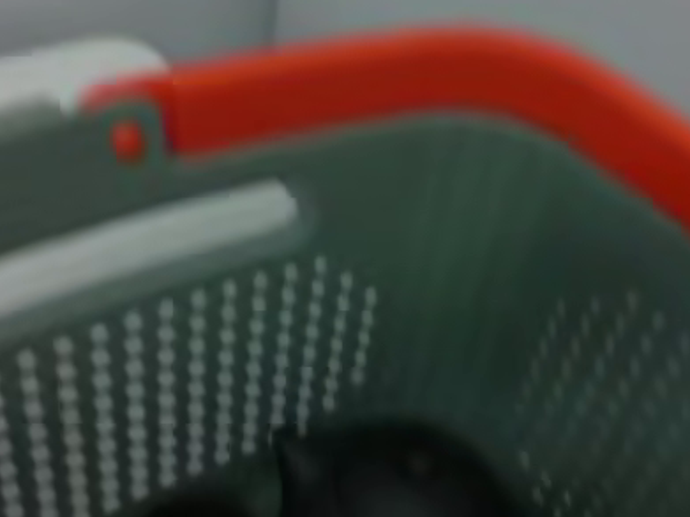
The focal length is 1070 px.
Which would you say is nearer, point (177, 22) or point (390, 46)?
point (390, 46)

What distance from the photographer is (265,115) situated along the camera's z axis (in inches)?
11.57

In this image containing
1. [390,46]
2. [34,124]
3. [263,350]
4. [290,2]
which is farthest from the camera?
[290,2]

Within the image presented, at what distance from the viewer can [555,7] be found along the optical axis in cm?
43.9

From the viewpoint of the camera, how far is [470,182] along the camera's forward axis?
1.091ft

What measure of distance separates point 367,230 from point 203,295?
0.182ft

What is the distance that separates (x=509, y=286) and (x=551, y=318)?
0.018m

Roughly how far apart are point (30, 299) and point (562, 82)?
16.0 centimetres

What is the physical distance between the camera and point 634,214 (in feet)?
0.995

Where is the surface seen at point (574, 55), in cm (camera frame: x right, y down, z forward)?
(6.7, -5.9, 31.2)

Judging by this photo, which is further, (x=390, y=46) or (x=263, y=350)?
(x=263, y=350)

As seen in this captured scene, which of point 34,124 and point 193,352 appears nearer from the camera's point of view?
point 34,124

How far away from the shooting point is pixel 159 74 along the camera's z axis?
0.279 metres

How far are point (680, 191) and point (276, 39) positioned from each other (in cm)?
41.7

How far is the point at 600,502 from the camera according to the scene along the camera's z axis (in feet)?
1.177

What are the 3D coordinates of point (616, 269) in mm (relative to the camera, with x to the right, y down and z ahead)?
(81, 3, 316)

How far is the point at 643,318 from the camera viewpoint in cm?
31.4

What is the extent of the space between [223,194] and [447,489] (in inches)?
5.24

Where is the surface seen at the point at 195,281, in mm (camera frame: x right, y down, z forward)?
(-44, 7, 319)

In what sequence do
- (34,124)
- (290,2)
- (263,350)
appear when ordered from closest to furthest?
(34,124) < (263,350) < (290,2)

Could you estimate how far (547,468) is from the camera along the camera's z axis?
0.376m

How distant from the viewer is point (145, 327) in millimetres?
319

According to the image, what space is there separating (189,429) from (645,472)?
0.150 metres
